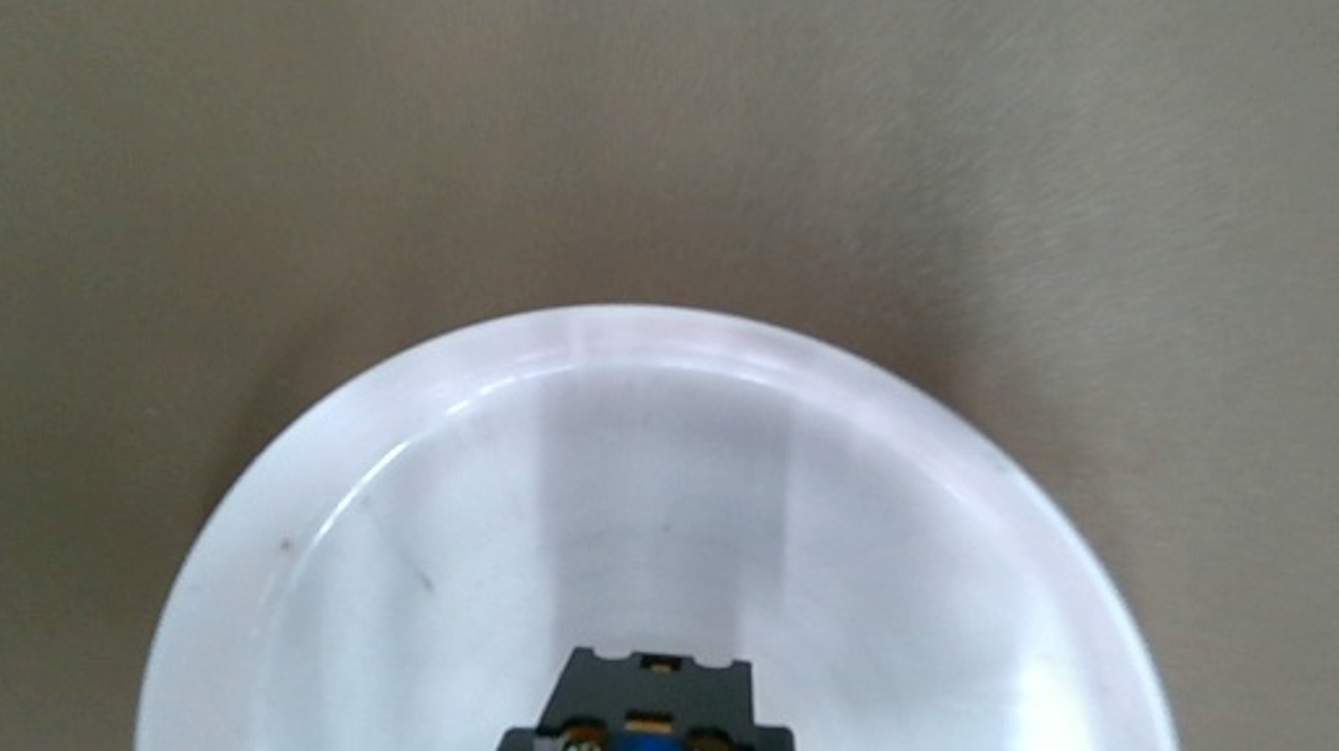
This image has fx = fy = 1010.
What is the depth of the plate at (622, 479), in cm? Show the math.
Actual span ≈ 16.9 cm
Opposite edges: (177, 580), (1149, 658)
Span in the image = √((1149 − 177)² + (658 − 580)²) = 975 px
Depth = focal length × actual span / span in the image = 1010 × 16.9 / 975 = 17.5 cm
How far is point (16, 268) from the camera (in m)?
0.190
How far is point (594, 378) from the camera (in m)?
0.172
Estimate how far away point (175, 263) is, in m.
0.186
